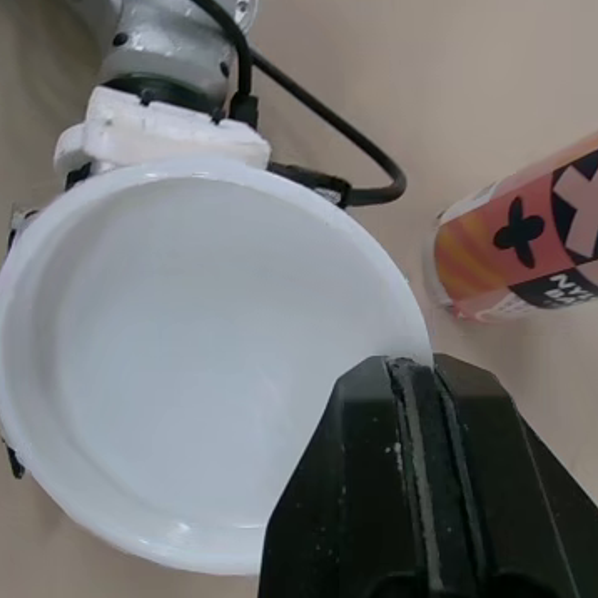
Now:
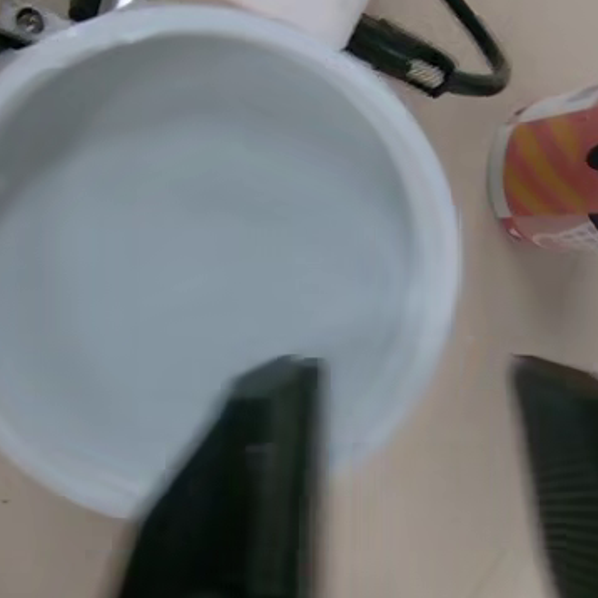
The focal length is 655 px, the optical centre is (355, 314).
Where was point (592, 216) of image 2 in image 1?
[511, 287]
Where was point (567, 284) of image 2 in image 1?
[518, 350]
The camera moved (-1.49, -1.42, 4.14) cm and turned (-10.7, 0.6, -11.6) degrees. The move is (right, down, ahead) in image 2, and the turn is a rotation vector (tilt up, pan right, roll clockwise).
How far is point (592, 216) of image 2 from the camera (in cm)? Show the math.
In image 1: (511, 287)
Lens distortion: small
With the camera's turn undone = (511, 287) rotated by (10.7, -0.6, 11.6) degrees = (522, 195)
Parallax in x = 522 - 592 = -70 px
Pixels from centre = 522 - 355 = 167 px
Depth = (focal length * move right - pixels from centre * move ahead) / parallax = (655 * (-1.49) - 167 * 4.14) / (-70) = (-975.95 - 691.38) / (-70) = -1667.33 / (-70) = 23.8 cm
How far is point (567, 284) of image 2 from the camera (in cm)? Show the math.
In image 1: (518, 350)
Lens distortion: small
With the camera's turn undone = (518, 350) rotated by (10.7, -0.6, 11.6) degrees = (513, 260)
Parallax in x = 513 - 567 = -54 px
Pixels from centre = 513 - 355 = 158 px
Depth = (focal length * move right - pixels from centre * move ahead) / parallax = (655 * (-1.49) - 158 * 4.14) / (-54) = (-975.95 - 654.12) / (-54) = -1630.07 / (-54) = 30.2 cm
